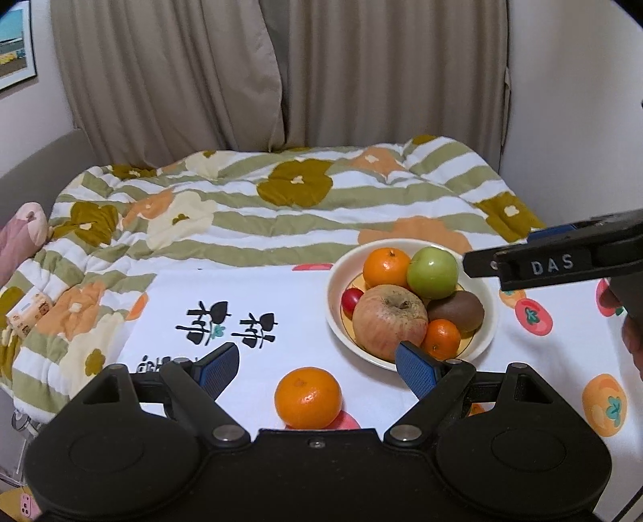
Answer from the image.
Q: Say the depth of the bigger orange mandarin at pixel (386, 267). Report lengths in cm. Just the number.
A: 33.0
Q: So is the white cloth at pixel (281, 306) further from the camera than 70 centimeters, would you say?
A: No
Q: Quick one: depth of the round cream ceramic bowl at pixel (488, 317)? Report lengths in cm. Just the number.
A: 29.0
